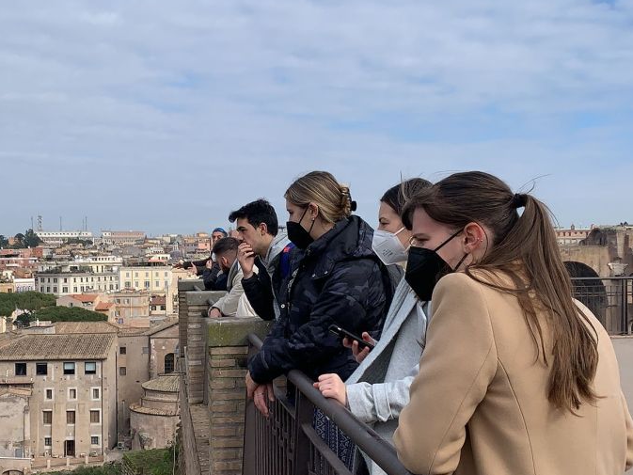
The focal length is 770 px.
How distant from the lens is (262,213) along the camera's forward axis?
16.9 feet

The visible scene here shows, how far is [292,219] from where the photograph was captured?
3.91m

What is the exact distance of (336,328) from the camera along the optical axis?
305 centimetres

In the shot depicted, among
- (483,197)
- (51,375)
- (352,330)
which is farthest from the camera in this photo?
(51,375)

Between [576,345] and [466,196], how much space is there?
516 mm

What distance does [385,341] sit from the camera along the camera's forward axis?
2.50 m

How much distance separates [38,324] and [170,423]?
26.6m

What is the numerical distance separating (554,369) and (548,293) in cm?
19

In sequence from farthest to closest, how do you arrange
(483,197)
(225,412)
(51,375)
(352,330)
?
(51,375)
(225,412)
(352,330)
(483,197)

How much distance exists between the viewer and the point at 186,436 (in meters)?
7.88

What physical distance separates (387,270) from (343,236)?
25 centimetres

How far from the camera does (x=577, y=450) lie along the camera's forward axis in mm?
1824

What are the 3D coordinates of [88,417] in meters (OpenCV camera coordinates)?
(-15.83, 12.50, 53.01)

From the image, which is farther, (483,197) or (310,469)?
(310,469)

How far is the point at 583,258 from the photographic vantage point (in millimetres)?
22280

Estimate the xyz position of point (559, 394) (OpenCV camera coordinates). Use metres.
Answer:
(0.56, 0.36, 1.79)

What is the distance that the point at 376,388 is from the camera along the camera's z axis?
2.35 metres

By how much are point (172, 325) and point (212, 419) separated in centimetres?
5488

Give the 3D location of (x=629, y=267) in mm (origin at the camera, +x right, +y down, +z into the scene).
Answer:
(8958, 871, 22533)

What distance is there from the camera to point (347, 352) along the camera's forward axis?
3.32m

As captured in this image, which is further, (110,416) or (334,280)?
(110,416)

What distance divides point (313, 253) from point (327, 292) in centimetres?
28

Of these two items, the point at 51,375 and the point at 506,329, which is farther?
the point at 51,375
